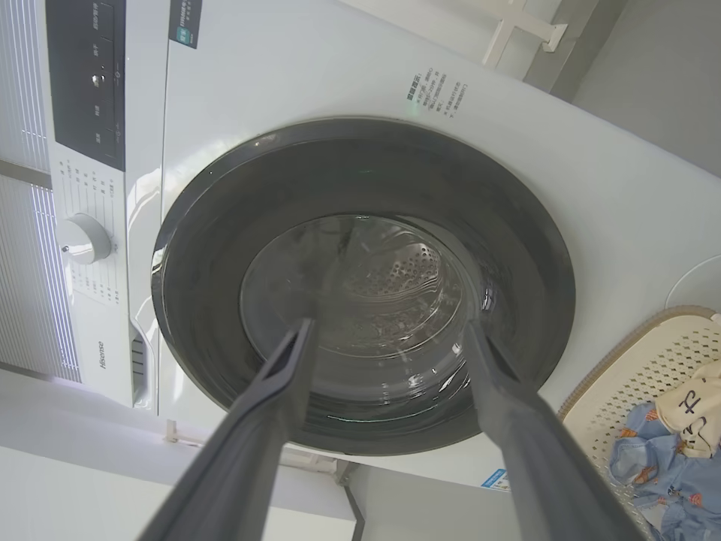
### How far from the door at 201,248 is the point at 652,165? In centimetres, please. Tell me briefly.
Best guess: 44.4 cm.

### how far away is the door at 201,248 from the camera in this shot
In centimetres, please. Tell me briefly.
It's roughly 38.3 cm from the lens.

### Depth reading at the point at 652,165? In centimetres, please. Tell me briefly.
I'd say 34.1 cm.

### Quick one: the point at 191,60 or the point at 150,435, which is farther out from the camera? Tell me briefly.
The more distant is the point at 150,435.

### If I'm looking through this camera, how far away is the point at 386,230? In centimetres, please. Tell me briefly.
The depth is 43.9 cm.

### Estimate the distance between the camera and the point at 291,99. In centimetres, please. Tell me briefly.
Looks like 33.7 cm.

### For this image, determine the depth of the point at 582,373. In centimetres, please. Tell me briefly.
Roughly 47.7 cm.

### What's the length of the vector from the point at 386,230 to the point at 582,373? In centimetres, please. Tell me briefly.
Roughly 33.0 cm in a straight line.

